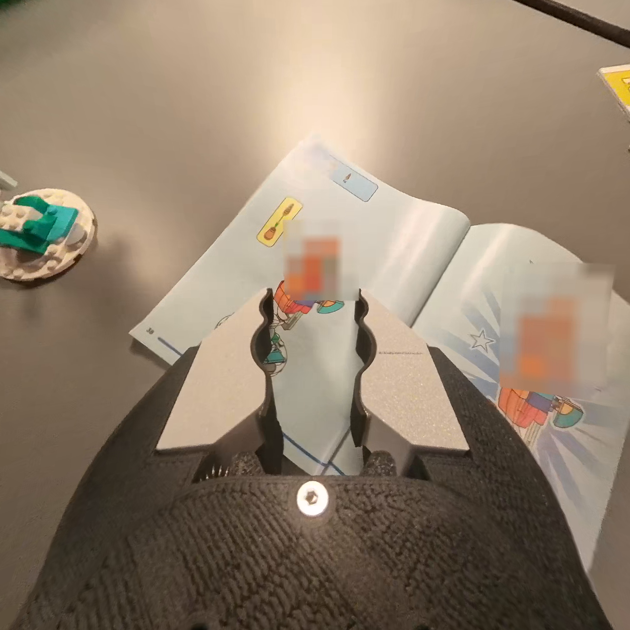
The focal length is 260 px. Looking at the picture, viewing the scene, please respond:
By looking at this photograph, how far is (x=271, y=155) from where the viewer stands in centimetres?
18.4

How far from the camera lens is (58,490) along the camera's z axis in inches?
4.97

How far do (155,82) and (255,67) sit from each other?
7.8 cm

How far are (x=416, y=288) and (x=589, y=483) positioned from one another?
0.127 meters

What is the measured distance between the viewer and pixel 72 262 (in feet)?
0.521

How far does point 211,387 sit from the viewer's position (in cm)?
7.8

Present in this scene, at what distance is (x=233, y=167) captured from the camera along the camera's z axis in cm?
18.3

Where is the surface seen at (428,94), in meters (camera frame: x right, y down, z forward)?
(0.088, -0.172, 0.206)

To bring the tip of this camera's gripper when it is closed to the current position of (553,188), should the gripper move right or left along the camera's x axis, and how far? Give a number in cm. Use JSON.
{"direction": "right", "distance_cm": 16.4}

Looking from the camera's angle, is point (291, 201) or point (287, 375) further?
point (291, 201)

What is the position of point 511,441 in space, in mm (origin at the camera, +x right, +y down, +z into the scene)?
(47, 31, 64)

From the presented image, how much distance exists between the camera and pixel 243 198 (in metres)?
0.175

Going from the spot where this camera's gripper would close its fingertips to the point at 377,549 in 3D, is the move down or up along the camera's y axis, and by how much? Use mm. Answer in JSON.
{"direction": "down", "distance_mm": 52}

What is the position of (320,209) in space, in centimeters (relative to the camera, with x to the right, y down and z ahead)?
(0.4, -6.8, 17.1)

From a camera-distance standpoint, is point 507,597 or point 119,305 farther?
point 119,305

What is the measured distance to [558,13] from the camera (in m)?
0.241

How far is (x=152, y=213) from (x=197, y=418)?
0.157 meters

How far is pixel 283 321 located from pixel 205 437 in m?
0.092

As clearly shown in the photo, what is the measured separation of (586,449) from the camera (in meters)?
0.135

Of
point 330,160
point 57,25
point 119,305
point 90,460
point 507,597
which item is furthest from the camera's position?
point 57,25

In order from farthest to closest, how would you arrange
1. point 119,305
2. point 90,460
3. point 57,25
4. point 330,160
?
point 57,25
point 330,160
point 119,305
point 90,460

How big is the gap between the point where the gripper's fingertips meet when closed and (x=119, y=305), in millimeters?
114

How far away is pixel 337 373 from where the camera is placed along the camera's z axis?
145mm

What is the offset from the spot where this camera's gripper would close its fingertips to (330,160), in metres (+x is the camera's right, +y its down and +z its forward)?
(0.011, -0.092, 0.027)

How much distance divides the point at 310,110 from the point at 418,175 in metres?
0.094

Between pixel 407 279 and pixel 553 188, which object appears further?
pixel 553 188
